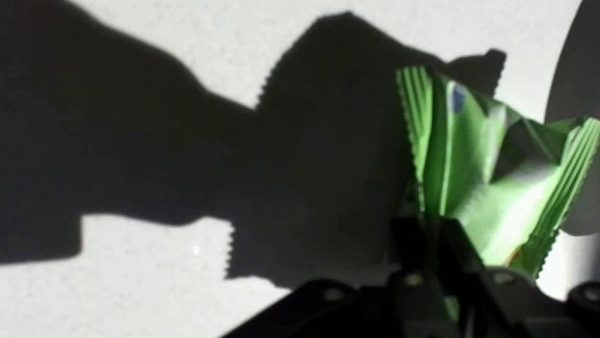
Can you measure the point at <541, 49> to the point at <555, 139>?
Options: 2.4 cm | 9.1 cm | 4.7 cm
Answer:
4.7 cm
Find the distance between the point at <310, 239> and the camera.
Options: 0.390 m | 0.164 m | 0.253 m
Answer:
0.164 m
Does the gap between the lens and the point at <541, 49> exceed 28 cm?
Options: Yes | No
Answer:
No
